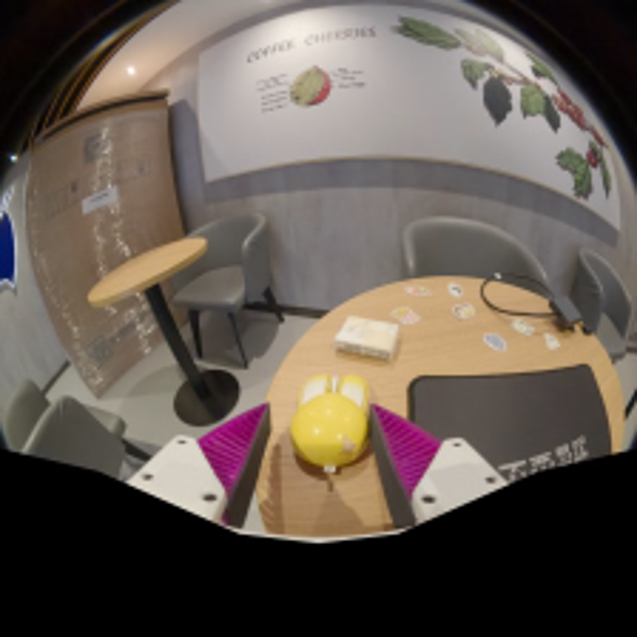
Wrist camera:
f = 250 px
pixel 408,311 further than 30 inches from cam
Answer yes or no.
No.

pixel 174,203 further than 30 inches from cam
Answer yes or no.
Yes.

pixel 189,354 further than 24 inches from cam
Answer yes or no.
Yes.

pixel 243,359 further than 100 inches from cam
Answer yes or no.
No.

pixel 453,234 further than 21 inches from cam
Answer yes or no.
Yes.

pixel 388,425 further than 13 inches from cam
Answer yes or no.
No.

